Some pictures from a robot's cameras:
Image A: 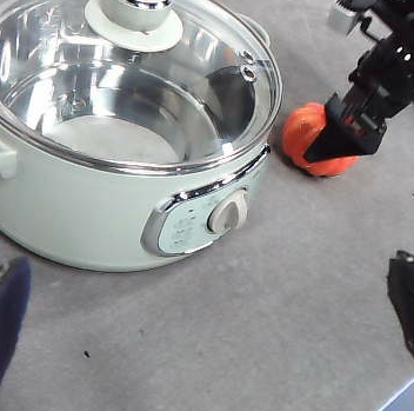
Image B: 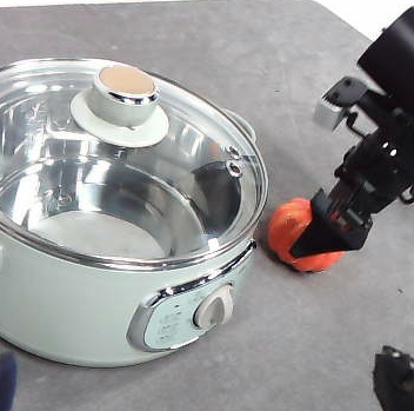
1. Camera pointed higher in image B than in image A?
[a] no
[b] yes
[b]
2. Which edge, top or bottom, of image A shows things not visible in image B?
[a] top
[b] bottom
[b]
